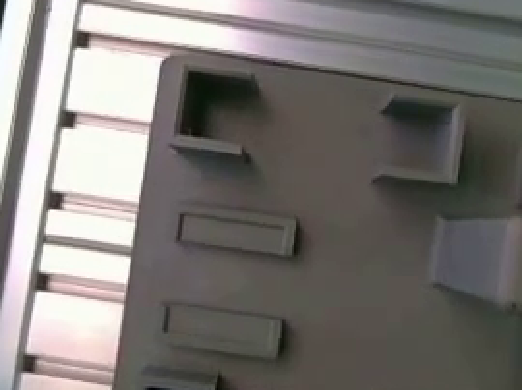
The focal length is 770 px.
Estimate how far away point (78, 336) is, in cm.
36.9
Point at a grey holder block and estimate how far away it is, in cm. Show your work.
Pixel: (519, 261)
Edge pixels: (508, 310), (521, 217)
Span in pixels = √((521 − 508)² + (310 − 217)²) = 94 px
Actual span ≈ 2.8 cm
Depth = focal length × actual span / span in pixels = 770 × 2.8 / 94 = 22.9 cm
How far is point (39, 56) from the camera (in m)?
0.38
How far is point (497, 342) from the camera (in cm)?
36.7
